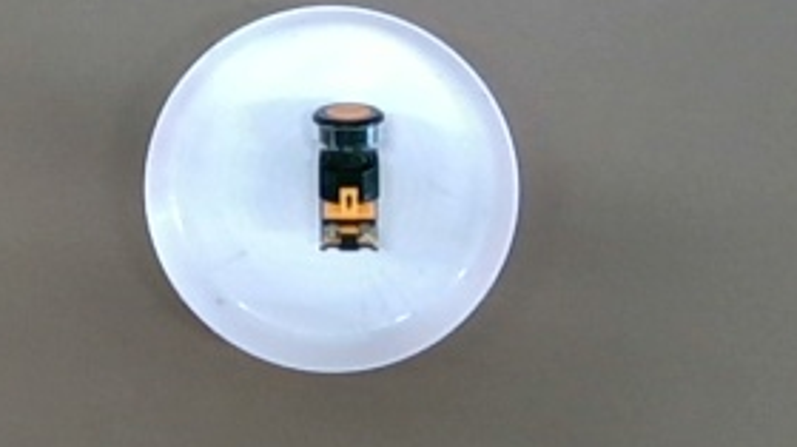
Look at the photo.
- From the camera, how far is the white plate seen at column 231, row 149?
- Around 22.2 inches
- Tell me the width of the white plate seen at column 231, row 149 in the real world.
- Around 7.3 inches
